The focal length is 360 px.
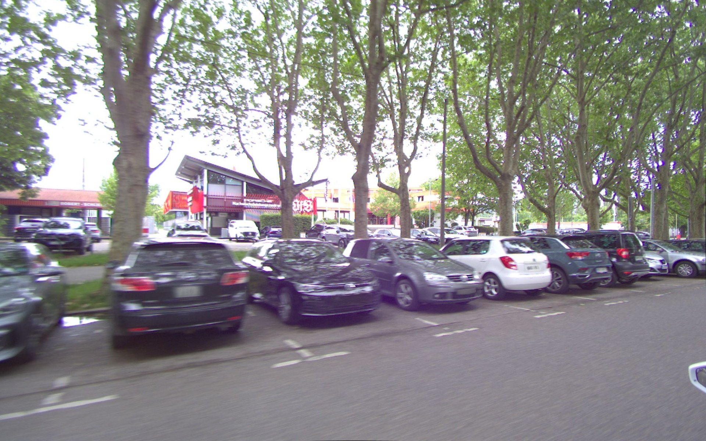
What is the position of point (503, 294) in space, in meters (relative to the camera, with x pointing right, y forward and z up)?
(3.70, 9.02, -1.70)

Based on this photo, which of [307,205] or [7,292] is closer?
[7,292]

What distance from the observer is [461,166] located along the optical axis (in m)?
32.3

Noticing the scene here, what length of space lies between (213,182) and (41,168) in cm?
1369

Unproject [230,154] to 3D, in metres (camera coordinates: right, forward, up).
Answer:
(-7.46, 21.58, 3.91)

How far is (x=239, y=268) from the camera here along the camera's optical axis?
16.7ft

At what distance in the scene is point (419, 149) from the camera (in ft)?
89.4

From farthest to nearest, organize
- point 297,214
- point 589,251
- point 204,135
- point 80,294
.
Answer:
point 297,214 > point 204,135 > point 589,251 > point 80,294

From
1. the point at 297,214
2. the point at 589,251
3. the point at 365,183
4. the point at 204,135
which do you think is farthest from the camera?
the point at 297,214

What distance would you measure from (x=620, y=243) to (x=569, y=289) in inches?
101

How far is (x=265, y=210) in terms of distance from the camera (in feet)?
138

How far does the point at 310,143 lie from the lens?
85.7 feet

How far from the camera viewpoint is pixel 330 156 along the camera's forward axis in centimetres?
2668

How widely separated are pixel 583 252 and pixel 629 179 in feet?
135

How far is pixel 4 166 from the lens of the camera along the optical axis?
92.3 ft

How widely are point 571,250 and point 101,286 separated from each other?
1117 cm

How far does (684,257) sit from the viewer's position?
44.9 feet

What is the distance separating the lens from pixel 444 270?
23.3ft

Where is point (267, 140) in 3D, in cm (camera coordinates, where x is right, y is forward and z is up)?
(-571, 2348, 517)

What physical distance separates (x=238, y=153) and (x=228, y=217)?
2029 centimetres

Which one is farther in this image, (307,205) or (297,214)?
(307,205)

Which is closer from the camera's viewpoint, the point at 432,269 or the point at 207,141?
the point at 432,269

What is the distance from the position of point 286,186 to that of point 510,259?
11.9 meters
